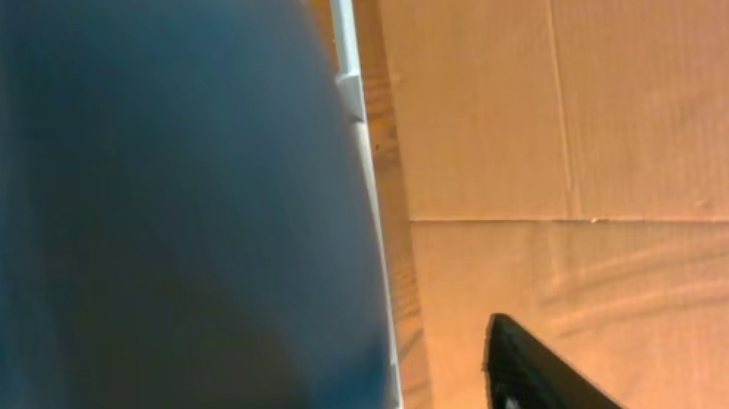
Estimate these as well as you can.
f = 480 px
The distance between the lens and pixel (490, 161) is 44.2 centimeters.
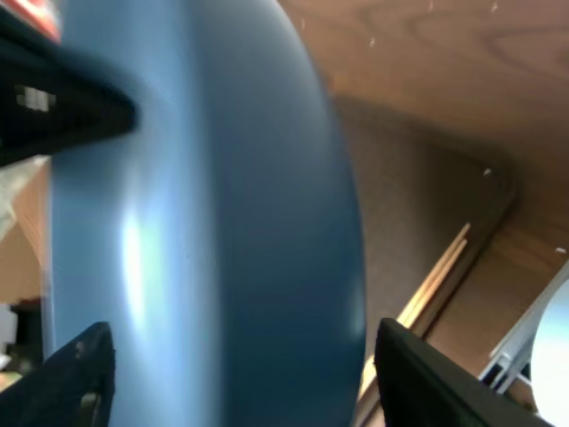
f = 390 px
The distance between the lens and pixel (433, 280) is 41.3 centimeters.
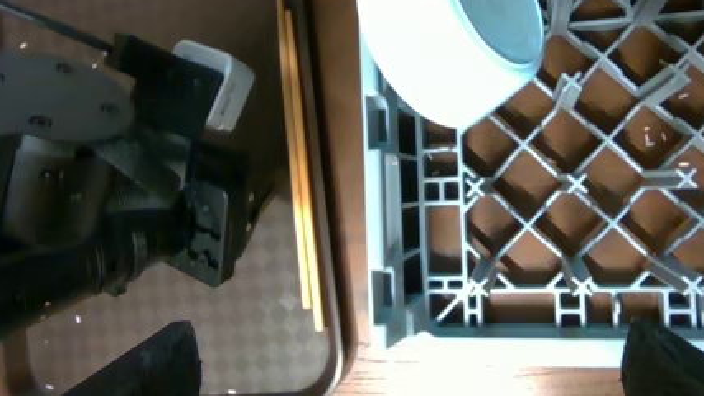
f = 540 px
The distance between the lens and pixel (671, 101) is 31.8 centimeters.
